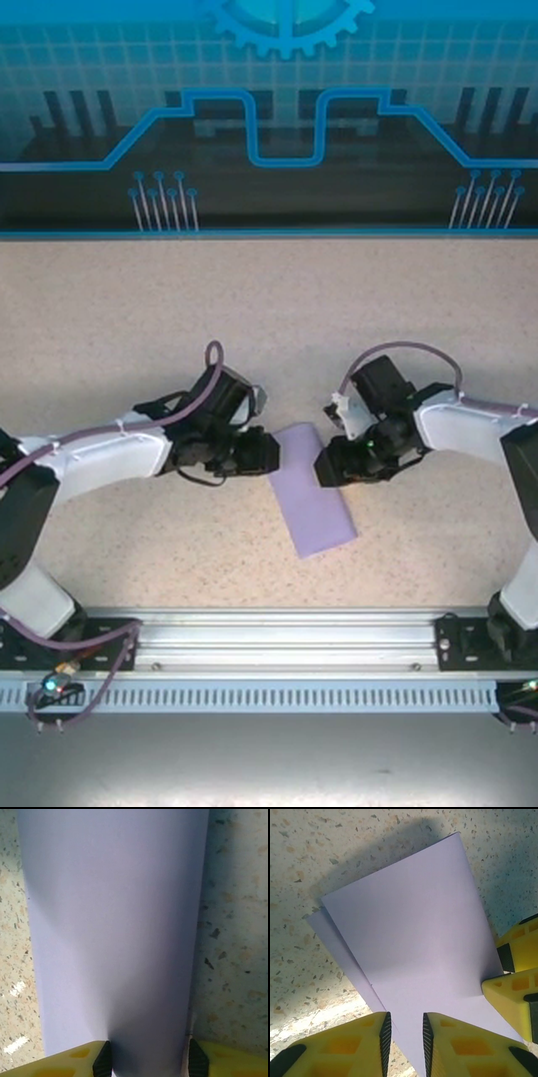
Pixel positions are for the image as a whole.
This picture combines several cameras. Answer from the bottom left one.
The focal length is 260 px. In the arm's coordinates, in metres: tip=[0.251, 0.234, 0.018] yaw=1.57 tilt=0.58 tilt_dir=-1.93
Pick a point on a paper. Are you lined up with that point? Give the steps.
Paper: pixel (112, 928)
Going straight down, the gripper lands at: (150, 1053)
Gap right in the image ≈ -0.014 m
Gap up in the image ≈ 0.044 m
Image right, in the arm's axes = (cos(yaw), sin(yaw)) = (cos(1.57), sin(1.57)) = (0.001, 1.000)
Image up, in the arm's axes = (-sin(yaw), cos(yaw)) = (-1.000, 0.001)
Move = gap right * image right + gap up * image up = -0.014 * (0.001, 1.000) + 0.044 * (-1.000, 0.001) = (-0.044, -0.014) m
Target = tip + move = (0.251, 0.234) + (-0.044, -0.014) = (0.207, 0.220) m
Length of the move = sqrt((-0.044)^2 + (-0.014)^2) = 0.046 m
Lined up (within 0.02 m)? 0.046 >= 0.02, so no
